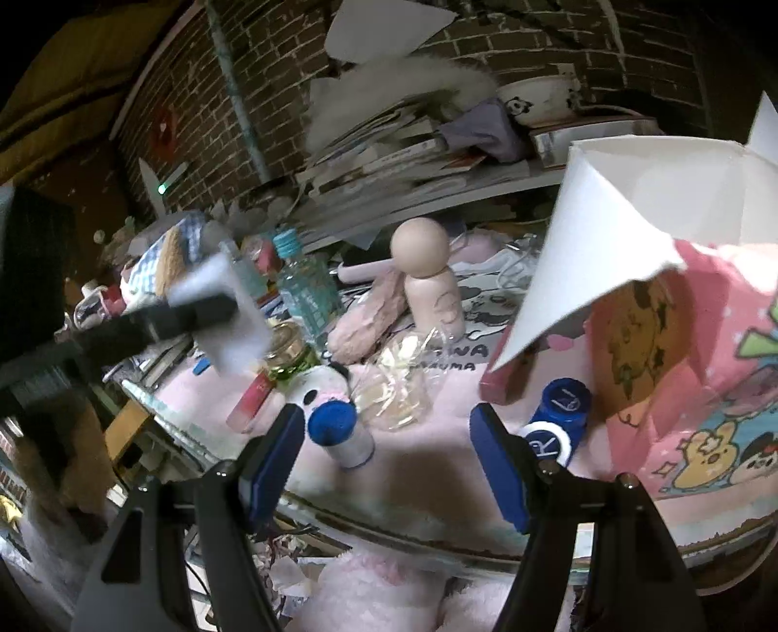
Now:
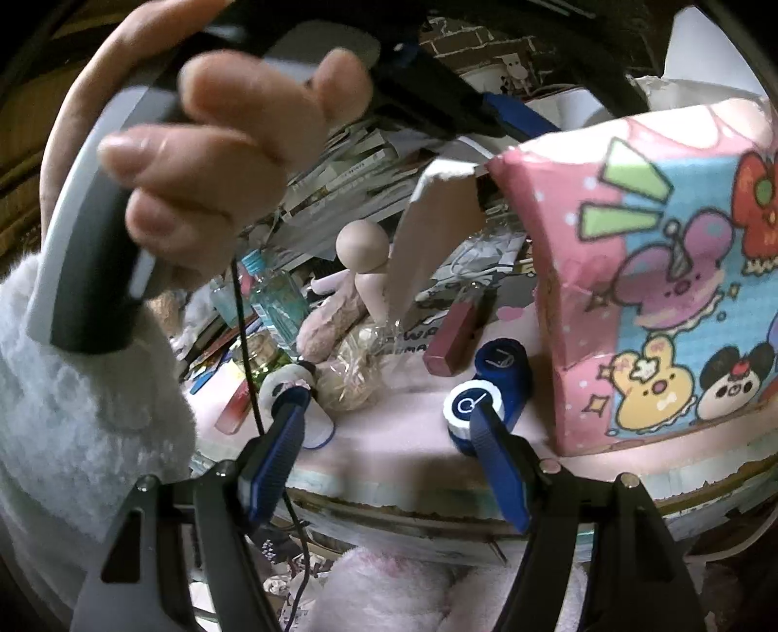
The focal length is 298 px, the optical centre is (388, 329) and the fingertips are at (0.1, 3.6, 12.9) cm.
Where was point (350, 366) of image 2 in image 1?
[394, 378]
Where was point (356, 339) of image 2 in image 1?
[400, 347]
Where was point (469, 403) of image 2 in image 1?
[537, 446]
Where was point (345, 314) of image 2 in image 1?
[385, 316]
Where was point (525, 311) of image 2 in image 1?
[576, 343]
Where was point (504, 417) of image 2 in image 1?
[567, 461]
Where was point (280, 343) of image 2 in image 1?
[306, 336]
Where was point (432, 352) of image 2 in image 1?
[489, 379]
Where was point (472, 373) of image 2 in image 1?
[530, 407]
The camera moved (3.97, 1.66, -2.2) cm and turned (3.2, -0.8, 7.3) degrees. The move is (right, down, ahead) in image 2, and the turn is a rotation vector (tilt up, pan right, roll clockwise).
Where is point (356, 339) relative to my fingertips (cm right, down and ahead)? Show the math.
Same point in image 1: (400, 347)
Lens distortion: small
With the camera's turn undone = (400, 347) rotated by (-3.2, 0.8, -7.3) degrees = (407, 362)
Shift in x = 407 − 356 = 51 px
Pixels from centre = 407 − 388 = 19 px
Depth = (focal length × move right − pixels from centre × move ahead) ÷ shift = (298 × 3.97 − 19 × (-2.2)) ÷ 51 = (1183.06 − (-41.8)) ÷ 51 = 1224.86 ÷ 51 = 24.0 cm
Right of the camera = (x − centre x) × depth ÷ focal length = (356 − 388) × 24.0 ÷ 298 = -2.6 cm
Down from the camera = (y − centre y) × depth ÷ focal length = (339 − 329) × 24.0 ÷ 298 = 0.8 cm
Offset = (right, down, depth) − fingertips = (-2.6, 0.8, 24.0) − (0.1, 3.6, 12.9) = (-2.7, -2.8, 11.1) cm
Would the fingertips close on that exact spot? no
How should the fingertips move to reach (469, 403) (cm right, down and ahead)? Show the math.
Same point in image 1: (537, 446)
Lens distortion: too large to triangulate
Estimated depth ≈ 13.7 cm
Right of the camera ≈ 3.9 cm
Down from the camera ≈ 3.6 cm
Offset = (right, down, depth) − fingertips = (3.9, 3.6, 13.7) − (0.1, 3.6, 12.9) = (3.8, 0.0, 0.8) cm
Would the fingertips close on that exact spot? maybe
